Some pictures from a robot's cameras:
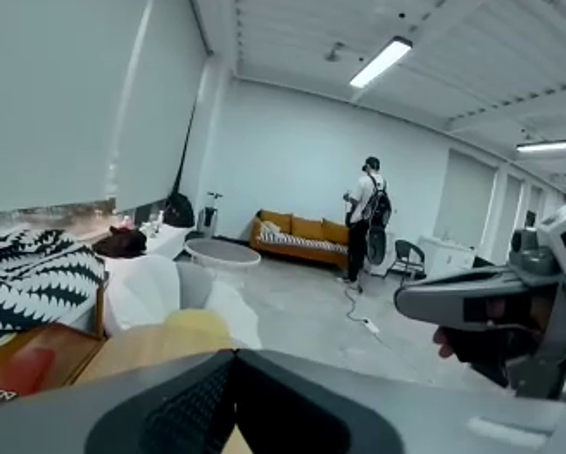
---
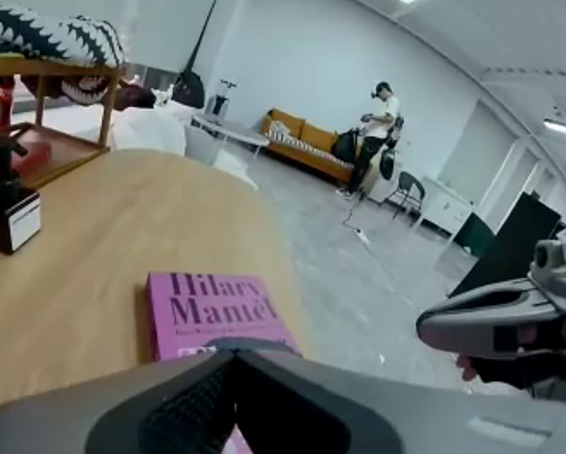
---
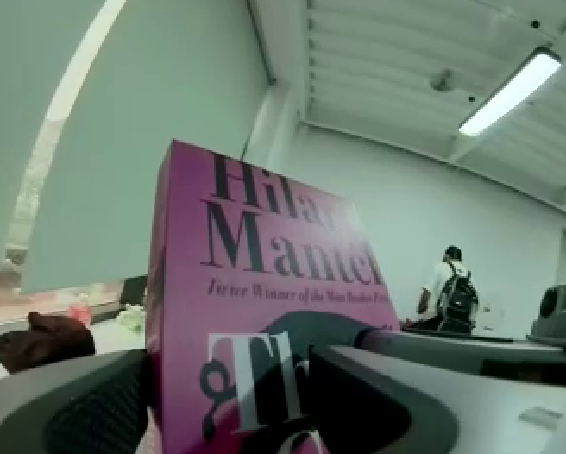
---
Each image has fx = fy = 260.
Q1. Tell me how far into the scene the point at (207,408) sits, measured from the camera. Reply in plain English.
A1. I'd estimate 9 cm.

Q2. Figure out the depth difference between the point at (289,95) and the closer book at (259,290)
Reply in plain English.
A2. Approximately 232 cm.

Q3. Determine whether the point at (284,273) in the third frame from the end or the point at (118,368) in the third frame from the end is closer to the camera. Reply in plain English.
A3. The point at (118,368) in the third frame from the end is in front.

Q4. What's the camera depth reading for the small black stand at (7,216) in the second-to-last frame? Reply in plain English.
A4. I'd estimate 19 cm.

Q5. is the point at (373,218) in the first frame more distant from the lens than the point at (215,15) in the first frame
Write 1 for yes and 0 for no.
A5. 1

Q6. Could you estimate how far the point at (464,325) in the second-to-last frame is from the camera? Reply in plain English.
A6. That's 17 cm.

